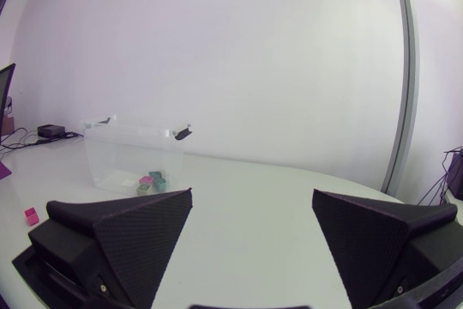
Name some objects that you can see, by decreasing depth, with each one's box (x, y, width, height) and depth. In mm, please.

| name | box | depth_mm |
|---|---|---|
| teal cube | [153, 178, 14, 14] | 405 |
| green cube | [136, 184, 16, 12] | 401 |
| pink cube | [139, 176, 15, 9] | 393 |
| clear plastic bin | [82, 122, 103, 74] | 366 |

